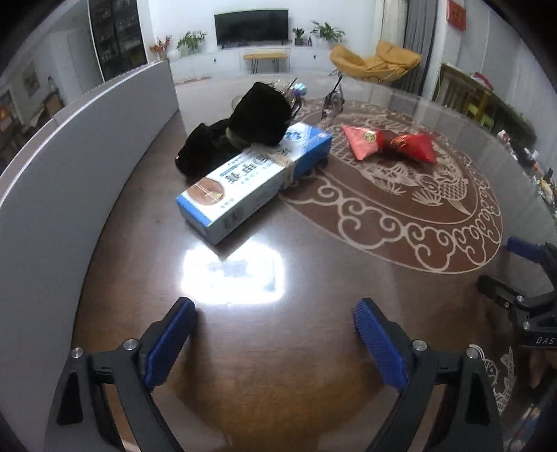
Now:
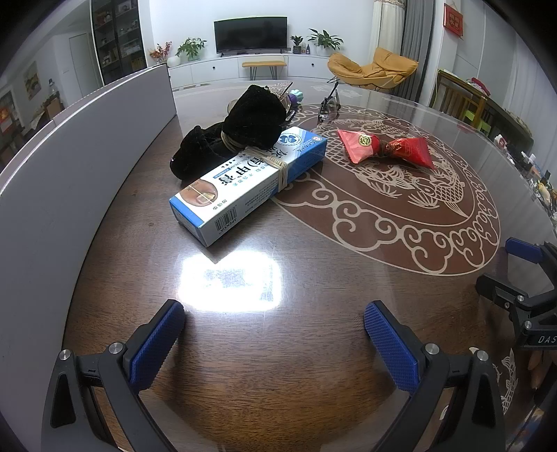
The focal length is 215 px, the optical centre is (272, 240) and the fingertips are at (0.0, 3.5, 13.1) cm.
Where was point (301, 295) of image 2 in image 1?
[307, 293]
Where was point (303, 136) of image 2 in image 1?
[308, 132]
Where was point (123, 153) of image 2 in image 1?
[127, 150]
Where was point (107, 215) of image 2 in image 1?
[113, 213]
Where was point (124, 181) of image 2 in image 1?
[128, 178]
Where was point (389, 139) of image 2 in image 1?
[393, 135]
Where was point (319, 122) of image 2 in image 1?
[323, 117]
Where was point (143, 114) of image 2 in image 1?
[147, 111]
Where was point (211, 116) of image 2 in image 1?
[213, 111]
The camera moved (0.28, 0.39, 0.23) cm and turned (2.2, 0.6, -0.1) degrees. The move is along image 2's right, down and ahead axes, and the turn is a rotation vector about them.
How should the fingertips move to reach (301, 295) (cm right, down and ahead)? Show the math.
In image 1: (307, 293)
Lens distortion: small
Corrected for the turn = (307, 293) rotated by (-2.2, -0.6, 0.1) degrees = (305, 302)
Shift in y = 302 - 295 = 7 px, too small to triangulate
Depth by eye ≈ 11.1 cm
Right of the camera = (x - centre x) * depth / focal length = (301 - 272) * 11.1 / 215 = 1.5 cm
Down from the camera = (y - centre y) * depth / focal length = (295 - 240) * 11.1 / 215 = 2.8 cm
Offset = (right, down, depth) - fingertips = (1.5, 2.8, 11.1) - (0.0, 3.5, 13.1) = (1.5, -0.7, -2.0) cm
Between the fingers? maybe
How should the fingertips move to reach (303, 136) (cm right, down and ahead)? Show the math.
In image 1: (308, 132)
Lens distortion: too large to triangulate
Depth by eye ≈ 16.7 cm
Right of the camera ≈ 2.6 cm
Down from the camera ≈ -9.0 cm
Offset = (right, down, depth) - fingertips = (2.6, -9.0, 16.7) - (0.0, 3.5, 13.1) = (2.6, -12.5, 3.6) cm
Between the fingers? no
